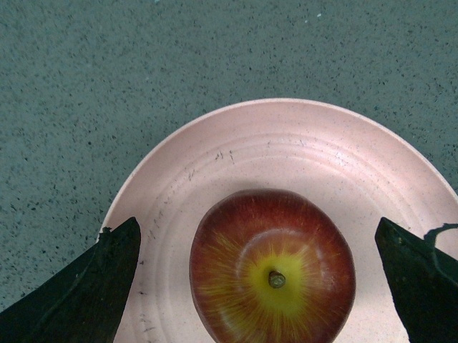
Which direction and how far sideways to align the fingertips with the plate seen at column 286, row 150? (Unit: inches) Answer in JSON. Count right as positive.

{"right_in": 1.2}

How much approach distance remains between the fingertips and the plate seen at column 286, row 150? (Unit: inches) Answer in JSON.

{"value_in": 3.9}

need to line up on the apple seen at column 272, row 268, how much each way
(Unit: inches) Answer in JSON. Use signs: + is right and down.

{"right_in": 0.3, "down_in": 0.8}

